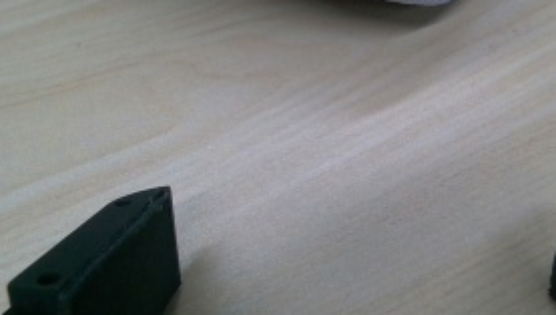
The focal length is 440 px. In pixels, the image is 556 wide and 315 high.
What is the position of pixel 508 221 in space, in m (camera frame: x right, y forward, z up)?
(0.058, 0.102, -0.016)

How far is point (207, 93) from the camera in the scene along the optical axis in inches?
5.23

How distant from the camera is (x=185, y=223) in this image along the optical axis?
11.2 centimetres

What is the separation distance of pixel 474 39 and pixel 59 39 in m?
0.133

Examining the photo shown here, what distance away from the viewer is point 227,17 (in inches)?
5.87

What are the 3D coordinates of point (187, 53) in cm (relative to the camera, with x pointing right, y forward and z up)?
(-2.7, 14.2, 3.2)

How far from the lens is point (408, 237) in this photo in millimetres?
103

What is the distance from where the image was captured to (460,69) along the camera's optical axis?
129 millimetres

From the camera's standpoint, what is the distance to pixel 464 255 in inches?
3.91

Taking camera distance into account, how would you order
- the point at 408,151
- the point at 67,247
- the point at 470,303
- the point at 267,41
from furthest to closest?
the point at 267,41 → the point at 408,151 → the point at 470,303 → the point at 67,247

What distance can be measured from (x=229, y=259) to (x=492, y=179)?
0.070 m

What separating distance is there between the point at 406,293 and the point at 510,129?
0.057m

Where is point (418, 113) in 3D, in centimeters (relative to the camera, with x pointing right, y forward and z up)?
(4.0, 12.2, 1.3)

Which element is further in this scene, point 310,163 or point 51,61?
point 51,61

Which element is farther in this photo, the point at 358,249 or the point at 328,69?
the point at 328,69

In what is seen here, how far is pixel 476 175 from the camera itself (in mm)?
110

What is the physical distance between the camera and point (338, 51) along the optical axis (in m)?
0.137

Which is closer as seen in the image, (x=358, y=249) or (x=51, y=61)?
(x=358, y=249)

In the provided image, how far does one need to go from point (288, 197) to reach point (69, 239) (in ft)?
0.177

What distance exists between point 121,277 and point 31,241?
0.181 feet

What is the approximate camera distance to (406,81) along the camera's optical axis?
12.8 centimetres

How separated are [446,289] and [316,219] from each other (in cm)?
3.5

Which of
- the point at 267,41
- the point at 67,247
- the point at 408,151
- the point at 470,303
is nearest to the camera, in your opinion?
the point at 67,247
